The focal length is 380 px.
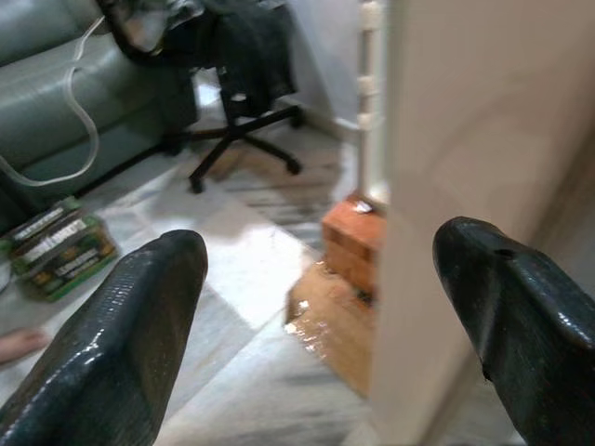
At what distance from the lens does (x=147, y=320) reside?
6.4 cm

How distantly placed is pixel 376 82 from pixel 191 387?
0.80 m

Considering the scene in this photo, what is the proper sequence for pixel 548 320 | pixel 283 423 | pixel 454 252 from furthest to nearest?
pixel 283 423
pixel 454 252
pixel 548 320

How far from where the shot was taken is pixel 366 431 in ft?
2.63

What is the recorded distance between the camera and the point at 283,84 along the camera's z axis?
41.85 inches

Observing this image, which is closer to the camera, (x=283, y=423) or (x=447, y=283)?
(x=447, y=283)

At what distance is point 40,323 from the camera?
107.3 cm

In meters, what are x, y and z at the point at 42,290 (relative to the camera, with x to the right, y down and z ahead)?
(-0.751, 0.204, 1.094)

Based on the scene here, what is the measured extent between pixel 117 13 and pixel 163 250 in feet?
3.62

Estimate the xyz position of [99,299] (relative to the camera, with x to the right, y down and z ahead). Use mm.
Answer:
(-34, 13, 63)

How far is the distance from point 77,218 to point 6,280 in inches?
13.71

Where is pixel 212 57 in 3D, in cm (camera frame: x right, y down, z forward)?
(-23.8, -43.9, 101.5)

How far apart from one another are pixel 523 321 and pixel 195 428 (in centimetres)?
93.0

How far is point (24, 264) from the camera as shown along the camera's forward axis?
104.8cm

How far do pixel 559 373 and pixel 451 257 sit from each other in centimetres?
3.7

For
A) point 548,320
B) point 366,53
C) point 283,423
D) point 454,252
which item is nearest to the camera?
point 548,320

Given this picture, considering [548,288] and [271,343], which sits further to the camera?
[271,343]

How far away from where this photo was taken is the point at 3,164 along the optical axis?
1.13 metres

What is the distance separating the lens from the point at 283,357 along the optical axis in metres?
0.92

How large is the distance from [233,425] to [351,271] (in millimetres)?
446

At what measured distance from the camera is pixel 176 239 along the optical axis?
0.09m

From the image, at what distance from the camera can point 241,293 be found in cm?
105.6

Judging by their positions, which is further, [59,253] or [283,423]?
[59,253]
